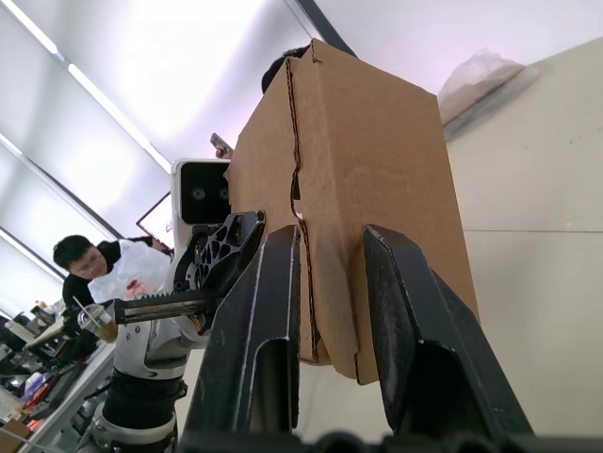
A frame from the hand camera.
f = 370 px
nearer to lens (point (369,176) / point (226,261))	point (369,176)
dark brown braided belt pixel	not in view
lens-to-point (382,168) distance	115 millimetres
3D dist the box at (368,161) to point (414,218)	24 millimetres
